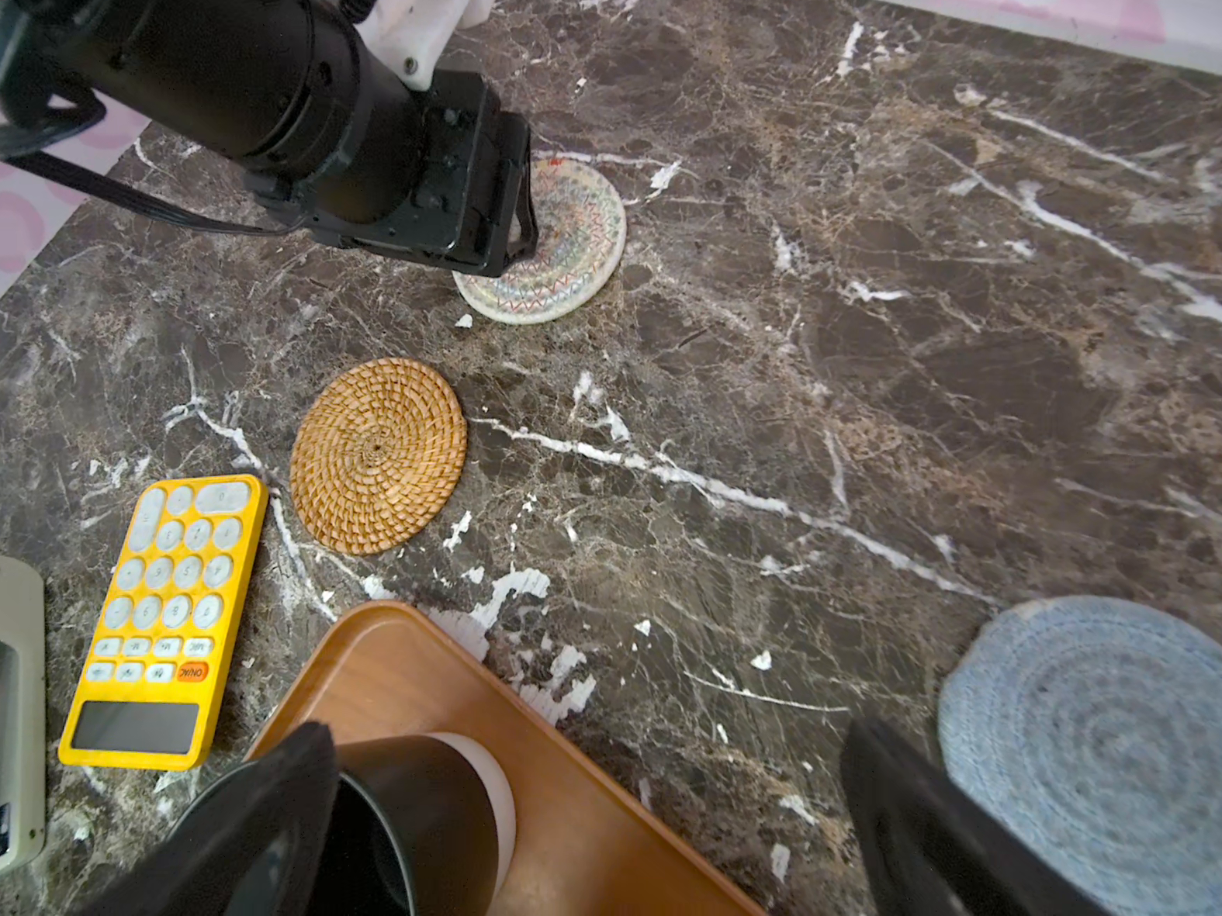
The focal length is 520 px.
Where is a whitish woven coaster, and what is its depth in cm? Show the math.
Position in the image: (546, 284)
Opposite edges: (499, 320), (602, 176)
Size in pixels = √((602 − 499)² + (320 − 176)²) = 177 px
Actual size ≈ 10.6 cm
Distance = focal length × actual size / size in pixels = 520 × 10.6 / 177 = 31.1 cm
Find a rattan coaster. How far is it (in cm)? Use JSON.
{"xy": [381, 442], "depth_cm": 29.2}
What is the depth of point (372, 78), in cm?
18.0
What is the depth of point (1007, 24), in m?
0.296
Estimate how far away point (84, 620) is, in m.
0.305
